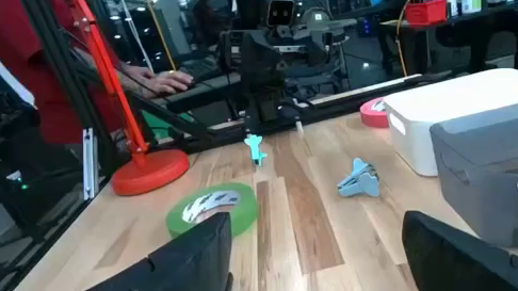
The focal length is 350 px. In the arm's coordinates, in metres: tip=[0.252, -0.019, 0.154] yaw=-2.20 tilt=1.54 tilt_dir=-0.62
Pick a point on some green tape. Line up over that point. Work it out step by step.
Green tape: pixel (232, 193)
Where the gripper would land: below the picture
Gap right in the picture ≈ -0.126 m
Gap up in the picture ≈ 0.345 m
Picture right, in the arm's axes = (cos(yaw), sin(yaw)) = (cos(-2.20), sin(-2.20)) = (-0.589, -0.808)
Picture up, in the arm's axes = (-sin(yaw), cos(yaw)) = (0.808, -0.589)
Move = gap right × picture right + gap up × picture up = -0.126 × (-0.589, -0.808) + 0.345 × (0.808, -0.589) = (0.353, -0.101) m
Goal = tip + move = (0.252, -0.019) + (0.353, -0.101) = (0.605, -0.120) m
Distance to move = √(0.353² + (-0.101)²) = 0.367 m
Lined up to begin with (within 0.02 m)? 0.367 ≥ 0.02, so no
